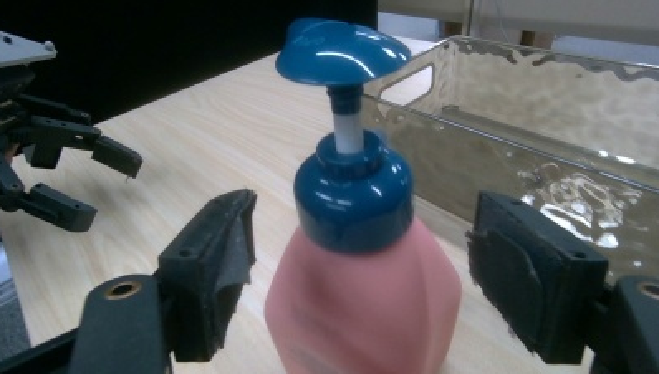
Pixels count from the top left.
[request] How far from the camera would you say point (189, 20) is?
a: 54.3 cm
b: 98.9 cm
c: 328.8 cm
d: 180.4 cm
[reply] b
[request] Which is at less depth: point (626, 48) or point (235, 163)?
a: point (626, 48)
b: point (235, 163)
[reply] b
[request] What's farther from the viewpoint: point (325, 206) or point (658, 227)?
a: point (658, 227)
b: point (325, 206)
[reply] a
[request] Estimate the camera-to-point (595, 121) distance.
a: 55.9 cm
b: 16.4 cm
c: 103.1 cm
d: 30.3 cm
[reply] d
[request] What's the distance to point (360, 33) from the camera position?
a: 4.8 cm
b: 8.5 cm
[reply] b
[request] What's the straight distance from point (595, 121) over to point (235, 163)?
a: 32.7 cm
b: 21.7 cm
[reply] a
